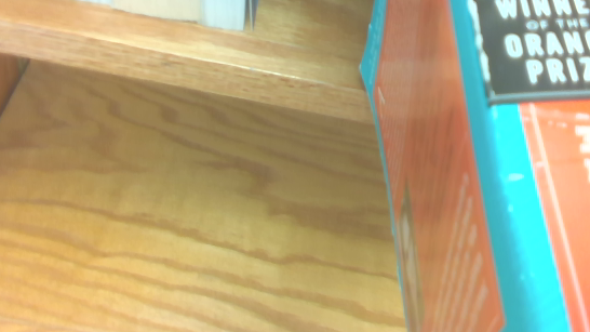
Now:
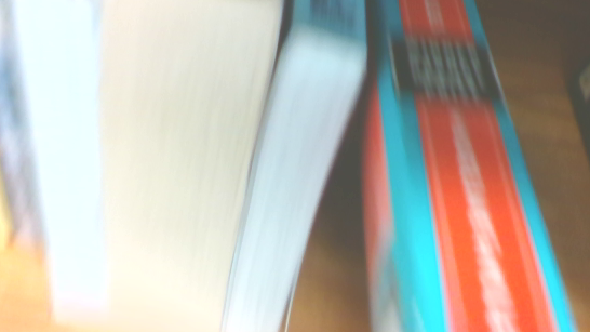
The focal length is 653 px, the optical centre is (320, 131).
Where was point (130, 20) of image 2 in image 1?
out of view
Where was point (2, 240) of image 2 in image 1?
out of view
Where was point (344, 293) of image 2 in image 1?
[302, 0]
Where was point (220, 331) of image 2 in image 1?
[202, 6]
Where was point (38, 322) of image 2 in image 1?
[63, 1]
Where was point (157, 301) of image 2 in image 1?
out of view
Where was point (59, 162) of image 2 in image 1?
out of view
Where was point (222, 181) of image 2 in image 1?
out of view
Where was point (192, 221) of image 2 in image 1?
out of view
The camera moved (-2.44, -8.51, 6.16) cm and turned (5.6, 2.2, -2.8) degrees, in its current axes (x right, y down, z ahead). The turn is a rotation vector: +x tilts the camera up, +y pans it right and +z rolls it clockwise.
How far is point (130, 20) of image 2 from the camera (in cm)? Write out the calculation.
Match in image 1: out of view, so can't triangulate
Estimated depth ~ 11.8 cm
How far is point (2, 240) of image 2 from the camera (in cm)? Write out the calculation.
Match in image 1: out of view, so can't triangulate
Estimated depth ~ 20.5 cm
